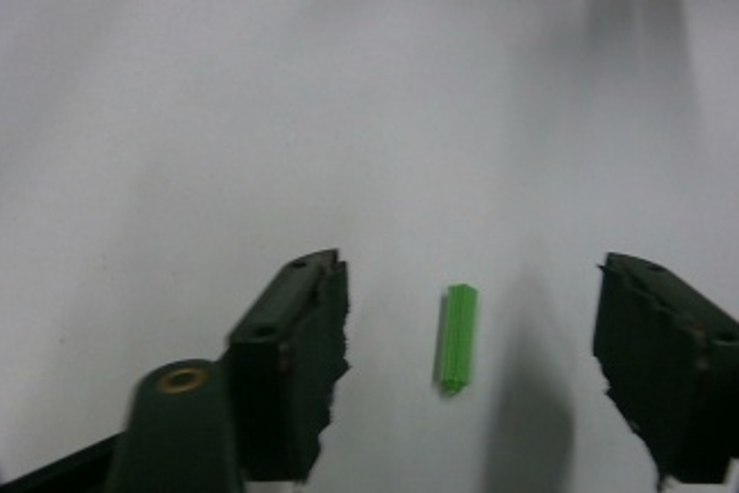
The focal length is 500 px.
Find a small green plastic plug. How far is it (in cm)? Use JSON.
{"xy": [458, 337], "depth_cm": 11.8}
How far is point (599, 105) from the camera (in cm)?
16.2
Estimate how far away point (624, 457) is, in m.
0.112
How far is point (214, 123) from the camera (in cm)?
14.1
